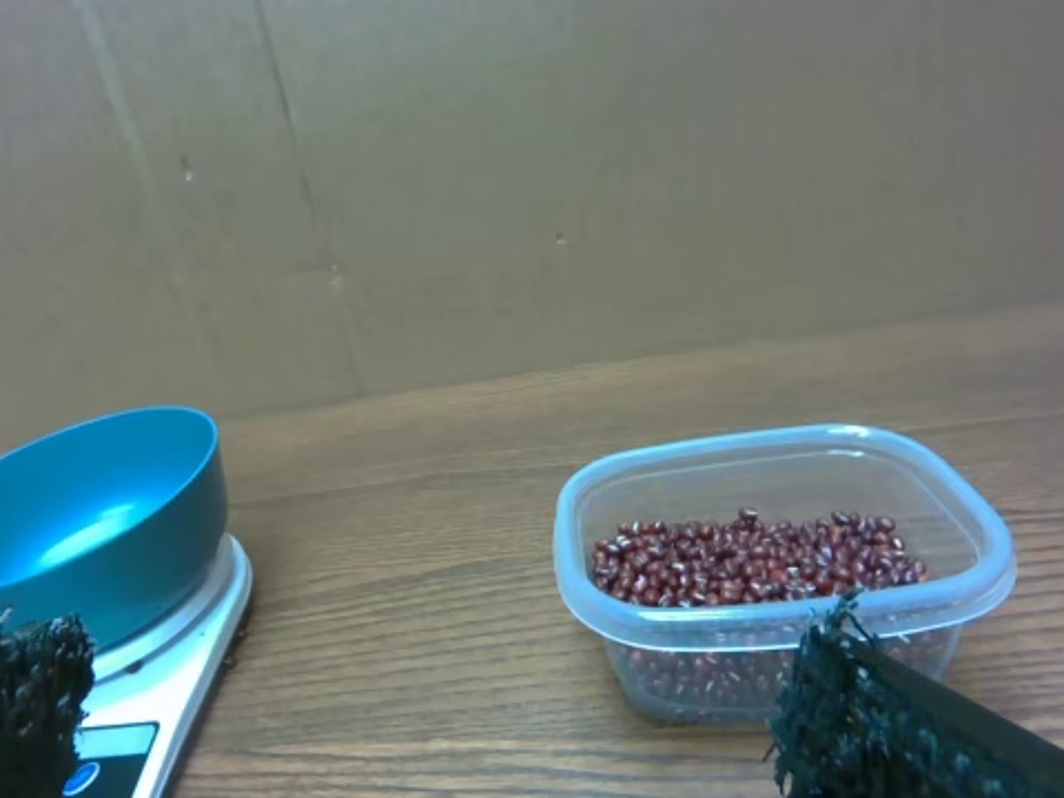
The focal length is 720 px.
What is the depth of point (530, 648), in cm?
34.4
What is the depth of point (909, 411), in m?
0.455
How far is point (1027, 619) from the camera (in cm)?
30.0
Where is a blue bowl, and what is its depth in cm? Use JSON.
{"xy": [78, 528], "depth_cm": 44.1}
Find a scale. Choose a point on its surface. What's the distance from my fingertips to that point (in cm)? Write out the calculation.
Where the fingertips would meet: at (442, 660), depth ≈ 9.5 cm
Scale: at (156, 674), depth ≈ 34.8 cm
Forward = object depth - fingertip depth = 34.8 - 9.5 = 25.3 cm
Right of the fingertips ≈ -14.0 cm
Down from the fingertips ≈ 10.1 cm
Distance = √(forward² + right² + down²) = √(25.3² + (-14.0)² + 10.1²) = 30.6 cm
